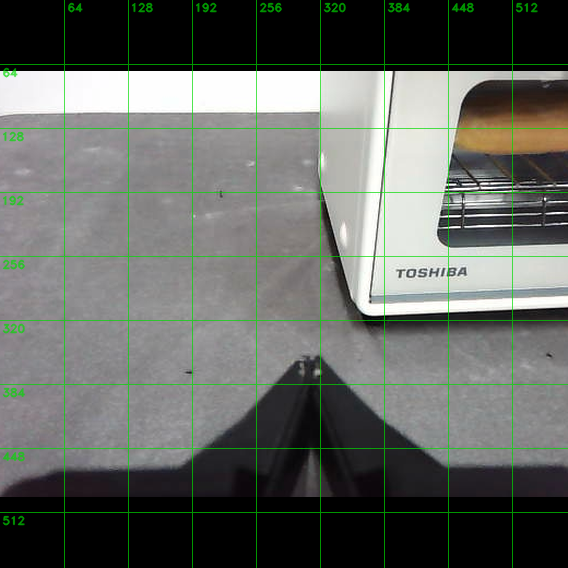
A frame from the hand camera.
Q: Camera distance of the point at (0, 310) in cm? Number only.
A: 34.3
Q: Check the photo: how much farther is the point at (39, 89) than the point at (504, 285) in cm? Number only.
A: 40.9
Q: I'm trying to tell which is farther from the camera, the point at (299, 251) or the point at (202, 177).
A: point at (202, 177)
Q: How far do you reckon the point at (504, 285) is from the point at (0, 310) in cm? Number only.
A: 32.2
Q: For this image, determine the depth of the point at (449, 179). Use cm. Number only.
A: 24.9
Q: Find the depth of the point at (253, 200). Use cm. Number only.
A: 47.3
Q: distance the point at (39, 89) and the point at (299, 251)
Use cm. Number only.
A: 51.2
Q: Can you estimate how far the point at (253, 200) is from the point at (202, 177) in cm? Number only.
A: 7.9
